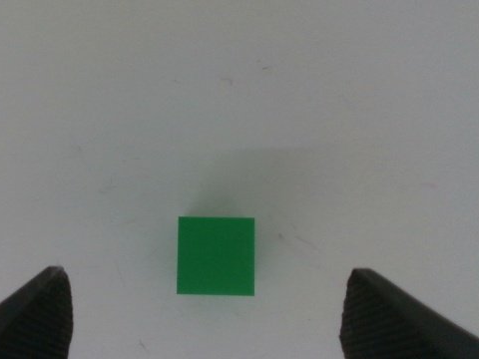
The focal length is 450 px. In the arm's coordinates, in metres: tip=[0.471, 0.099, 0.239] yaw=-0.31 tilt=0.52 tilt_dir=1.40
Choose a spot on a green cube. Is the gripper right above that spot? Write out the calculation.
Green cube: at (215, 238)
Spot straight below the gripper: (213, 272)
Gap right in the picture: about 0.001 m
Gap up in the picture: about 0.021 m
Picture right, in the arm's axes = (cos(yaw), sin(yaw)) = (cos(-0.31), sin(-0.31)) = (0.952, -0.305)
Picture up, in the arm's axes = (-sin(yaw), cos(yaw)) = (0.305, 0.952)
Move = gap right * picture right + gap up * picture up = 0.001 * (0.952, -0.305) + 0.021 * (0.305, 0.952) = (0.007, 0.020) m
Target = tip + move = (0.471, 0.099) + (0.007, 0.020) = (0.478, 0.119) m
Distance to move = sqrt(0.007^2 + 0.020^2) = 0.021 m
Lined up (within 0.02 m)? 0.021 >= 0.02, so no
